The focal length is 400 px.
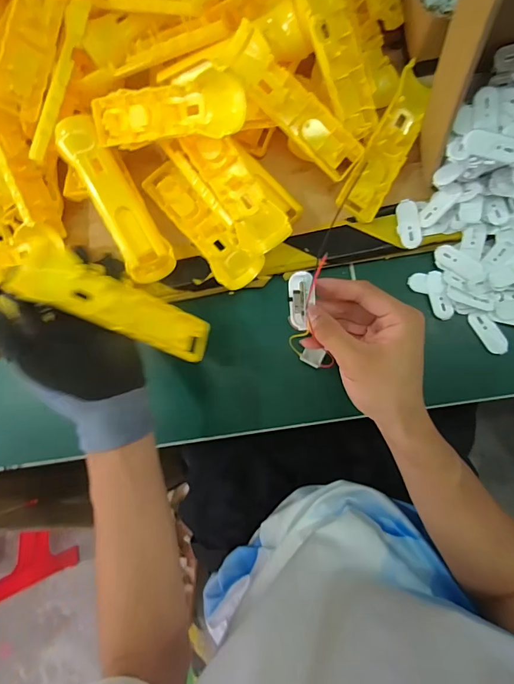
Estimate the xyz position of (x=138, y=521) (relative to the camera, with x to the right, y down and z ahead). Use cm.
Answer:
(-10.2, 15.6, 35.2)

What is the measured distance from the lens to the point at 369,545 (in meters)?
0.425

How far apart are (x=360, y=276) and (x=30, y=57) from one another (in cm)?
39.3

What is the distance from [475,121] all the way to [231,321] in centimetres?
29.0

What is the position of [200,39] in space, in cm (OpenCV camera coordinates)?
(-5.3, -28.8, 37.5)

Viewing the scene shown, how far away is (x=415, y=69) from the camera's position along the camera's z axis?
399 millimetres

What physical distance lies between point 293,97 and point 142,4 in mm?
168

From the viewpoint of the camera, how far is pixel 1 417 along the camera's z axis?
1.782ft

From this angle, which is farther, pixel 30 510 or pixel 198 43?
pixel 30 510

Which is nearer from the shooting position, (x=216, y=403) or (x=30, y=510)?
(x=216, y=403)

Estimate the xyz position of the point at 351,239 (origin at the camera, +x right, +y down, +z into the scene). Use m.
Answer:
(0.099, -0.106, 0.411)

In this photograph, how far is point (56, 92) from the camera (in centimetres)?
39.2

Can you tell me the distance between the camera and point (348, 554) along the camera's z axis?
0.413 metres

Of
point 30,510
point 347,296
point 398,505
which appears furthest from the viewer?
point 30,510

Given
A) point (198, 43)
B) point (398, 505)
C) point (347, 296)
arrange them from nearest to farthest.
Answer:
point (347, 296) → point (198, 43) → point (398, 505)

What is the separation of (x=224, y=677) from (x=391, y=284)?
360 millimetres

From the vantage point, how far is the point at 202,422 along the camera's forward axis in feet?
1.429

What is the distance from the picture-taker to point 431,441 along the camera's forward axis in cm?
31.0

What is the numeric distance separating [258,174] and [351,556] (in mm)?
402

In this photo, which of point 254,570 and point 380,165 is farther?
point 254,570

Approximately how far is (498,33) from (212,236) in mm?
315

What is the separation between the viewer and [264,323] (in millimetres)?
430

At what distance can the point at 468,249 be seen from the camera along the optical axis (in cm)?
38.9
